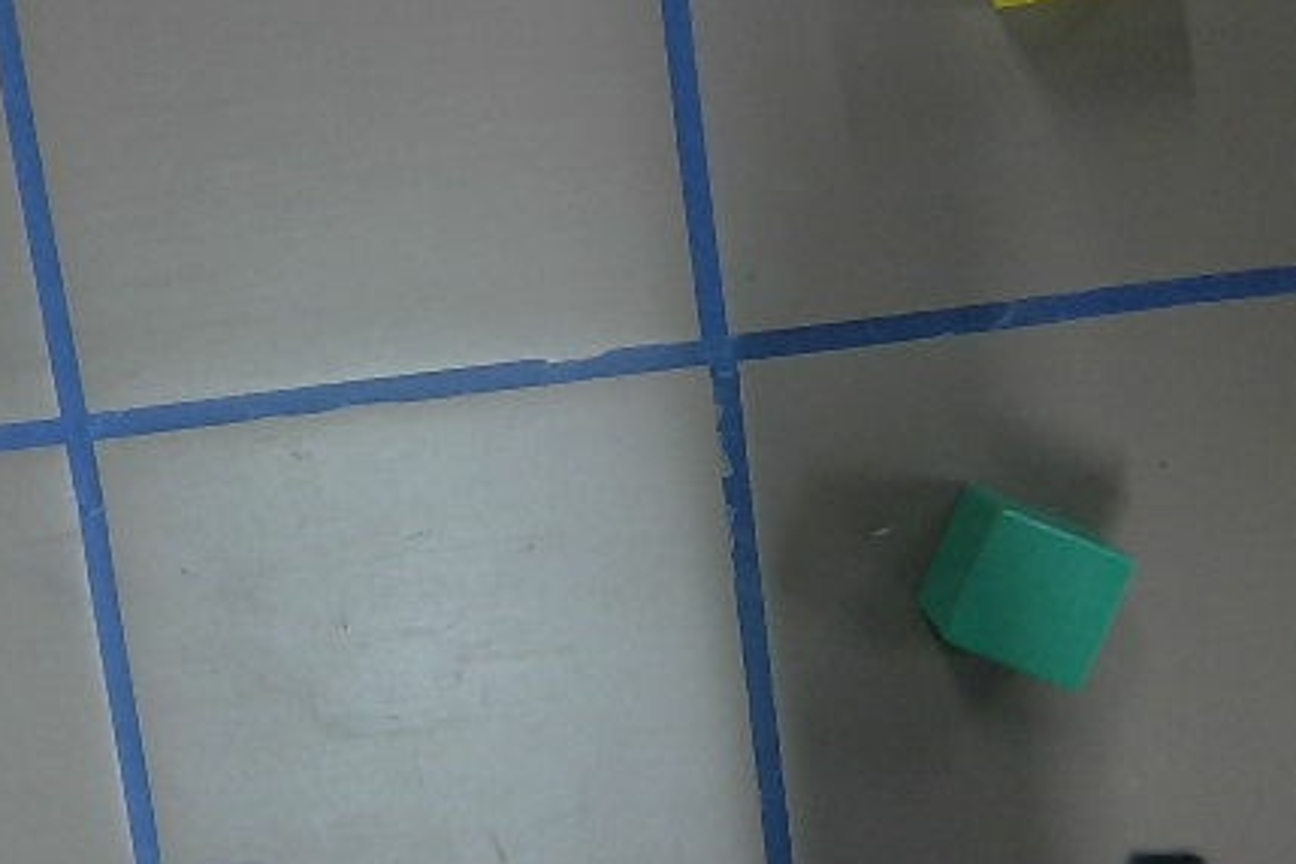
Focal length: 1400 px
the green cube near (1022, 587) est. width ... 0.06 m
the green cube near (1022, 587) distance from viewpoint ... 0.46 m
